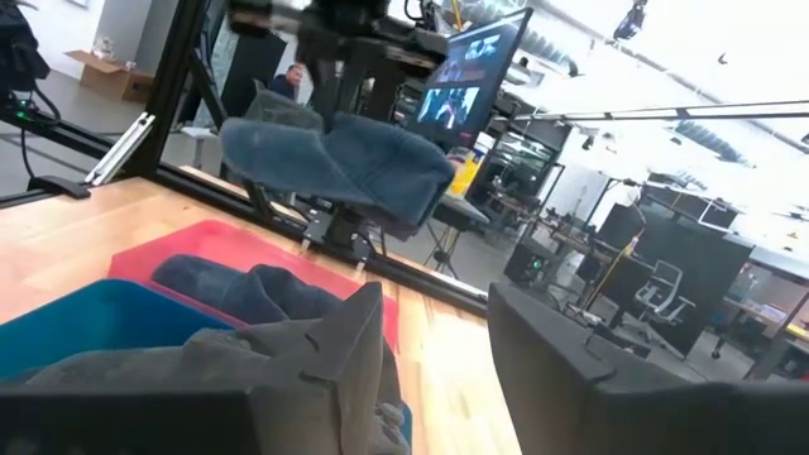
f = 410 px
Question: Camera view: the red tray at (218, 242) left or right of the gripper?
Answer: left

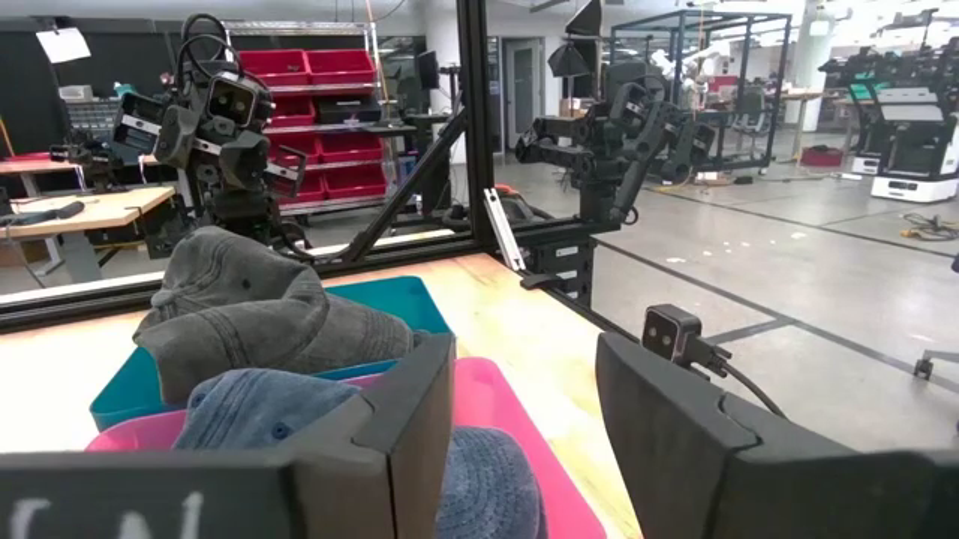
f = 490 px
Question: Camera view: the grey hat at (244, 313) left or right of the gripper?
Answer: left

